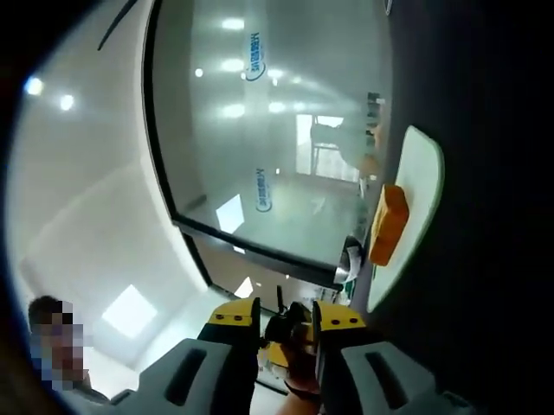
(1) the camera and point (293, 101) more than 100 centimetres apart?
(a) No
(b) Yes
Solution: a
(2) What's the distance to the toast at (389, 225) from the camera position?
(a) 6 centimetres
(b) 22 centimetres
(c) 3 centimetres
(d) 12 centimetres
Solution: b
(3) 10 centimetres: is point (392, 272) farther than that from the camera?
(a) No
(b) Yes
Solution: b
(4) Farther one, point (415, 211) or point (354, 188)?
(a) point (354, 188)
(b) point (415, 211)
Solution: a
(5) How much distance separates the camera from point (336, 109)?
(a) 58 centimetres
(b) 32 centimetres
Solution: a
